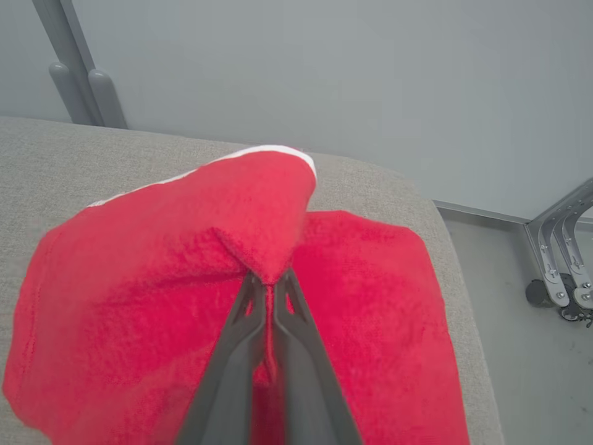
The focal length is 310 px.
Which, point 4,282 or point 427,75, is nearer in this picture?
point 4,282

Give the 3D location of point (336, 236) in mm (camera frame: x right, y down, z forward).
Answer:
(28, 11, 231)

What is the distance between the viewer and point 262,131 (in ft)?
2.063

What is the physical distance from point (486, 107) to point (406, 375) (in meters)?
0.534

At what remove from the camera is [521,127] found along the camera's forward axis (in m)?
0.587

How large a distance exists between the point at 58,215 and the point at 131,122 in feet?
1.563

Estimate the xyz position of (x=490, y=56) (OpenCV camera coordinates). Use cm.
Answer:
(28.6, -24.6, 49.6)

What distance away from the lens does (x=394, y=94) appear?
1.828ft

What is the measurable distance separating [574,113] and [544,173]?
0.493 ft

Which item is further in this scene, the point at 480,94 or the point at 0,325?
the point at 480,94

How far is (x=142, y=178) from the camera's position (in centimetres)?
25.9

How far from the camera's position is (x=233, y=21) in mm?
468

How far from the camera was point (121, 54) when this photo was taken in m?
0.510

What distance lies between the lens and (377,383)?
0.185 metres

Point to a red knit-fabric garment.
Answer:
(146, 296)

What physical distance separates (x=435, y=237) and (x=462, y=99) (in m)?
0.374

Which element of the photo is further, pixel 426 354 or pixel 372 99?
pixel 372 99

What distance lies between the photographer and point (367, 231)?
0.247 m
